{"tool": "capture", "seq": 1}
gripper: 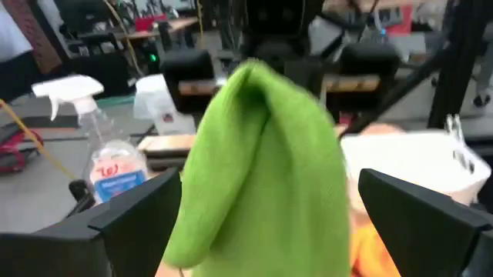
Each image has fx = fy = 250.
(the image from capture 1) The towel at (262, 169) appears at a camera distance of 0.4 ft.
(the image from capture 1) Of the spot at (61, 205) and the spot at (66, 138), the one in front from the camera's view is the spot at (61, 205).
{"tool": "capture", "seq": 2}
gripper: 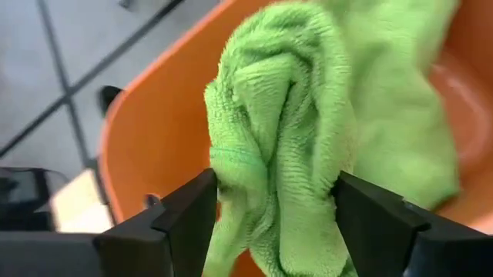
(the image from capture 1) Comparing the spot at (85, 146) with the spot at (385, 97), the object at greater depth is the spot at (85, 146).
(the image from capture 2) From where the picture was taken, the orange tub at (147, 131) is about 0.7 ft away.
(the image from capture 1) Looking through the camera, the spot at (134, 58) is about 14.4 ft away.
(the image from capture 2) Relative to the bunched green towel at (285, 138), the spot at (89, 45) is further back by 5.2 ft.
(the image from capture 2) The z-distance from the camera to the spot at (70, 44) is 5.9 ft.
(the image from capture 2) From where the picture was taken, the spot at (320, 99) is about 0.3 ft away.
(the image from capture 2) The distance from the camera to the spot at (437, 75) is 0.7 ft.
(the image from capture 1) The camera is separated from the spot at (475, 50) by 1.3 ft.
